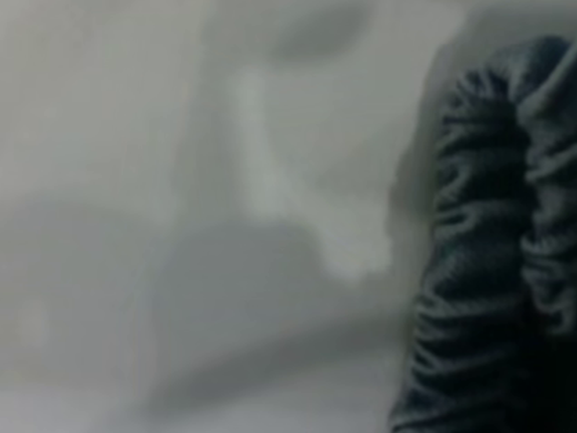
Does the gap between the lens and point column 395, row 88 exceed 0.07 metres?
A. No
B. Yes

B

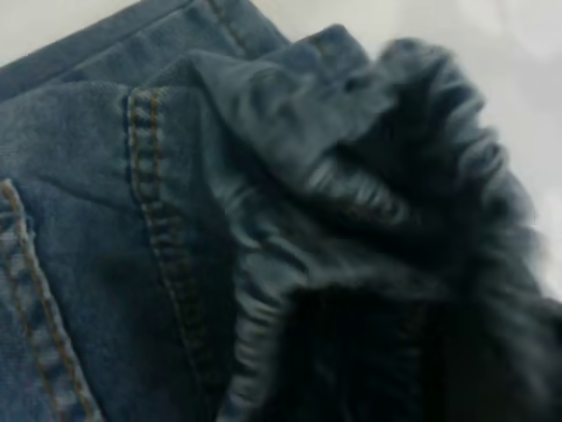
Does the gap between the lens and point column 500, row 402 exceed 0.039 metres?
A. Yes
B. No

A

